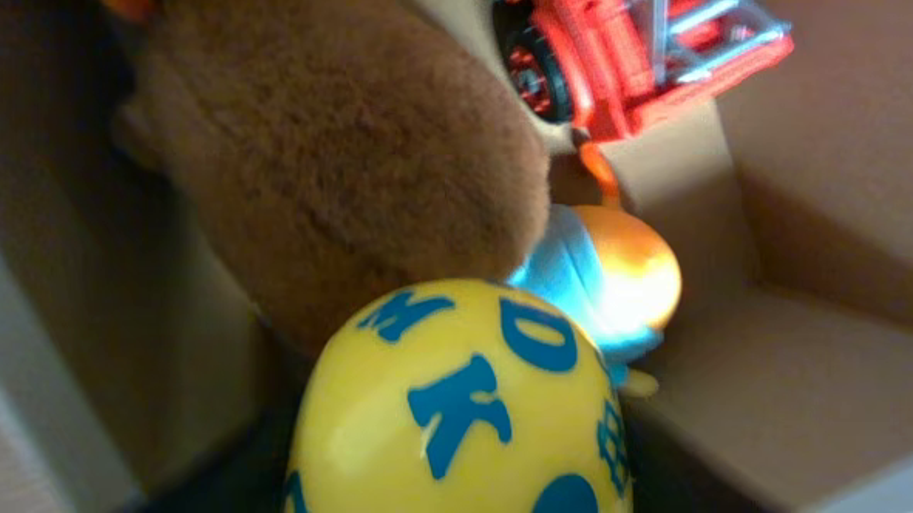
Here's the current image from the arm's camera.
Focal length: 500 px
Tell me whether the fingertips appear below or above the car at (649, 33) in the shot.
Below.
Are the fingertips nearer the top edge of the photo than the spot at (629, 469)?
Yes.
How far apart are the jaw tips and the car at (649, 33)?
About 98mm.
